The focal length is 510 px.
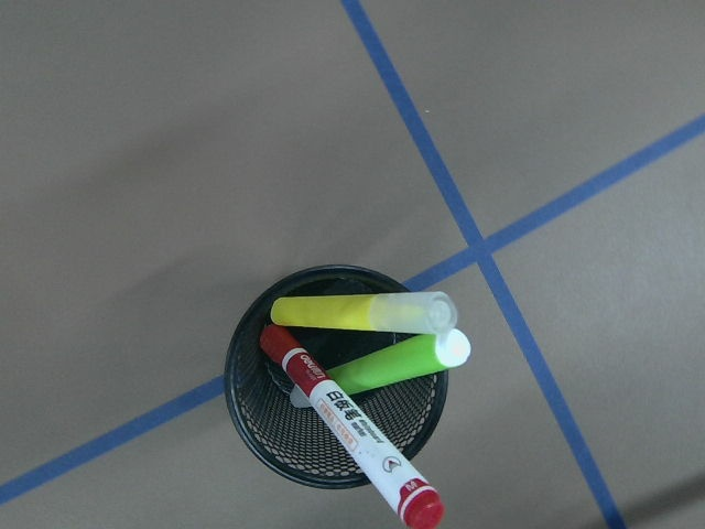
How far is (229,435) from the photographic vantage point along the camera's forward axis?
0.293m

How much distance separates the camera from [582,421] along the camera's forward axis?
312mm

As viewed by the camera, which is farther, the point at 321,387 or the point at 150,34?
the point at 150,34

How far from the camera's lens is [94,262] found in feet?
0.948

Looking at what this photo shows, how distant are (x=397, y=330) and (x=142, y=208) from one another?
173 millimetres

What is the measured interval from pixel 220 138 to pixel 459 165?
142 millimetres

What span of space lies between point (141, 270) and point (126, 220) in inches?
1.16

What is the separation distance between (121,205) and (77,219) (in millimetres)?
26

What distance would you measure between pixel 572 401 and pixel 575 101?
7.24 inches

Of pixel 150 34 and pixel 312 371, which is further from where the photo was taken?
pixel 150 34

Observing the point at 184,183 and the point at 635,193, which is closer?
the point at 184,183

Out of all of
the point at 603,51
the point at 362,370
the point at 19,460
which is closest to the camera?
the point at 362,370

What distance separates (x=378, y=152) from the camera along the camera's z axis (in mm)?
304

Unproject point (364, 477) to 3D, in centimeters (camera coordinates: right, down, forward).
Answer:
(0.5, 8.7, 21.2)

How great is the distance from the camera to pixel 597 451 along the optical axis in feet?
1.024

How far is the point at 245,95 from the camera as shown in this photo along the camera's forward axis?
0.297 metres

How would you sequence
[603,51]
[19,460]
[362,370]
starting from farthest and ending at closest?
[603,51]
[19,460]
[362,370]

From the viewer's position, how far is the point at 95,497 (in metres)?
0.285

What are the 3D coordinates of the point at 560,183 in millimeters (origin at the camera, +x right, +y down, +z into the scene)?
(127, -51, 313)

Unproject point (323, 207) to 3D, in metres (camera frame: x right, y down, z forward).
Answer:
(-0.017, -0.035, 0.300)

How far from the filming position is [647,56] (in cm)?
32.0

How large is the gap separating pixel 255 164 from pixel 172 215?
0.182 ft

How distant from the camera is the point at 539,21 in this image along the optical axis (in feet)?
1.029
